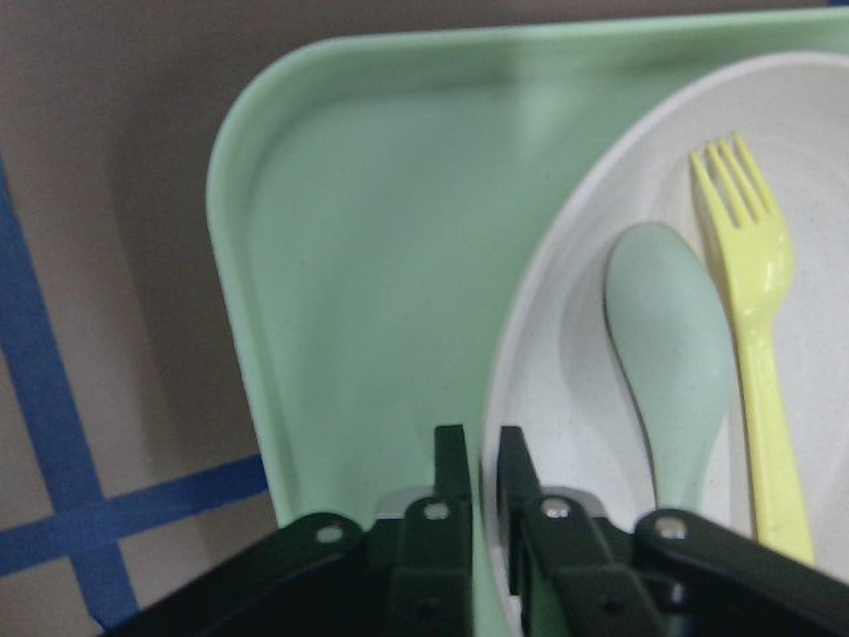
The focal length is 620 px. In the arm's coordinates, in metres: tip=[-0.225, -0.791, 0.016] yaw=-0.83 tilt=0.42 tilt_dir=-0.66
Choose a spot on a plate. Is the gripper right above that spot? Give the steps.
Plate: pixel (559, 385)
Spot straight below the gripper: (459, 451)
Gap right in the picture ≈ 0.028 m
Gap up in the picture ≈ 0.017 m
Picture right, in the arm's axes = (cos(yaw), sin(yaw)) = (cos(-0.83), sin(-0.83)) = (0.675, -0.738)
Picture up, in the arm's axes = (-sin(yaw), cos(yaw)) = (0.738, 0.675)
Move = gap right × picture right + gap up × picture up = 0.028 × (0.675, -0.738) + 0.017 × (0.738, 0.675) = (0.031, -0.009) m
New position = tip + move = (-0.225, -0.791) + (0.031, -0.009) = (-0.194, -0.800) m
Distance to move = √(0.031² + (-0.009)²) = 0.032 m
Lined up (within 0.02 m)? 0.032 ≥ 0.02, so no
